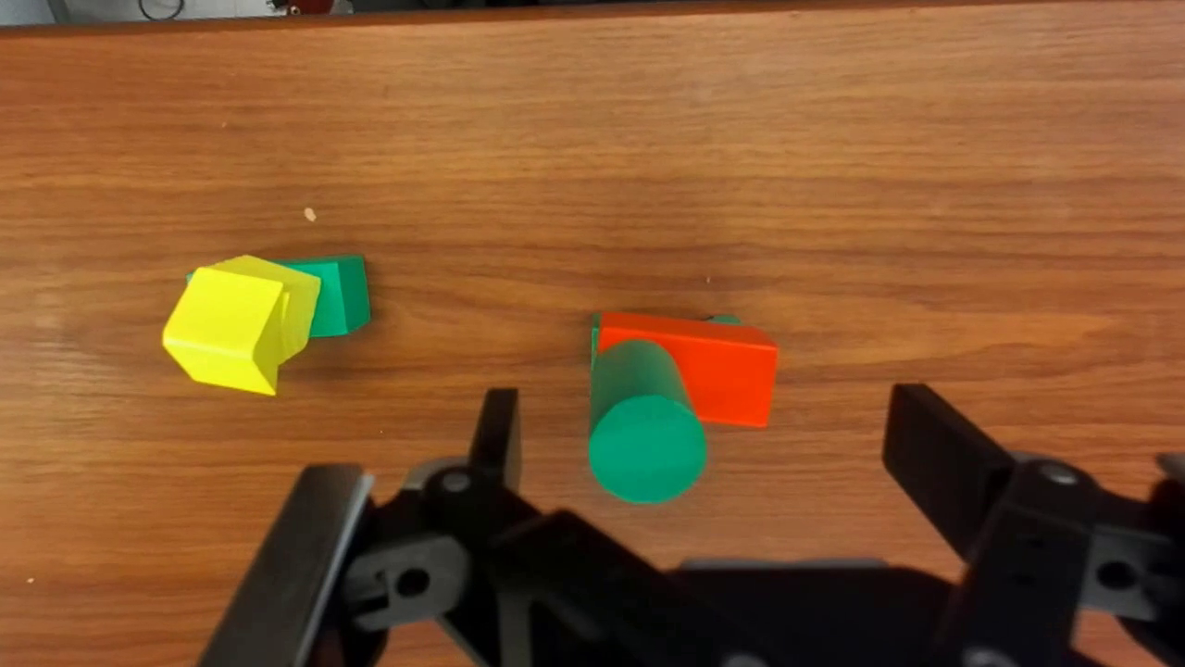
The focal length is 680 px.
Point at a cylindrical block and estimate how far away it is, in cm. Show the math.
Location: (648, 446)
Edge pixels: (591, 421), (699, 421)
Size in pixels = 699 - 591 = 108 px
Real size: about 2.8 cm
Distance = focal length * real size / size in pixels = 680 * 2.8 / 108 = 17.6 cm
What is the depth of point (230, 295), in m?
0.227
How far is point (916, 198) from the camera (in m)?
0.279
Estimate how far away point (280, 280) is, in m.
0.235
